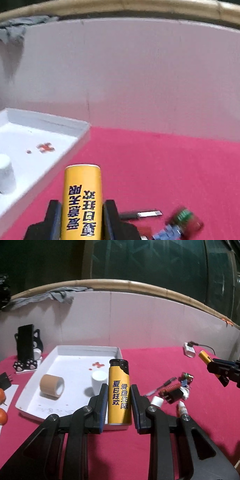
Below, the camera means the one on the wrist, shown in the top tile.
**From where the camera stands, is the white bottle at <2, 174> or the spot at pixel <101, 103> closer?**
white bottle at <2, 174>

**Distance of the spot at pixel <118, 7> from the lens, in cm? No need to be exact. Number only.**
42

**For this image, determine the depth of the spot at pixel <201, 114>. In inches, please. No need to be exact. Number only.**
18

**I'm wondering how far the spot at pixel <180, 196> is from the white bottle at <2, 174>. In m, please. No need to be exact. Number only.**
0.27

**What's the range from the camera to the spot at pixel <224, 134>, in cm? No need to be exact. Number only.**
45

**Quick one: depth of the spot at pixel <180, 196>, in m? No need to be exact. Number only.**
0.31

